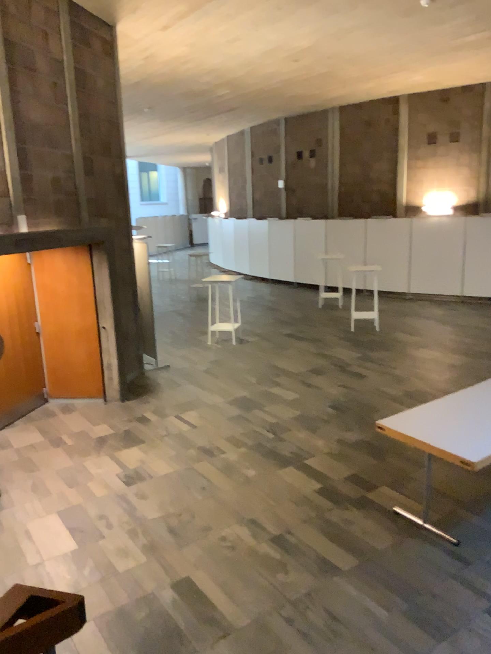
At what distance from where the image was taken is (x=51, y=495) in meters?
4.70

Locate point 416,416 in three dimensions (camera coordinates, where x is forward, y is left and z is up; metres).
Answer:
(4.32, -1.38, -0.77)

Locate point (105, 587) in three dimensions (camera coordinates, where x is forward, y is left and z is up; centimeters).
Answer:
(356, 92, -177)

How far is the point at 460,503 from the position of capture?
4.35m

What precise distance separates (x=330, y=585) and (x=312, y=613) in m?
0.28

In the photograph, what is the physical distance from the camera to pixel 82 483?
4.88 metres

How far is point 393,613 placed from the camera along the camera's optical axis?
325cm

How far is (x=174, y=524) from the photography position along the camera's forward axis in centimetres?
424

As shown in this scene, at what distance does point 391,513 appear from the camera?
4.25 meters

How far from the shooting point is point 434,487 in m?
4.58

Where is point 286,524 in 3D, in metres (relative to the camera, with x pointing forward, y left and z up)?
(4.18, -0.32, -1.58)

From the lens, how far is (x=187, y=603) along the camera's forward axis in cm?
339

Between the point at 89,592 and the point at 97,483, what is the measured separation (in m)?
1.42

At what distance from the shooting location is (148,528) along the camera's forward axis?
4184 mm
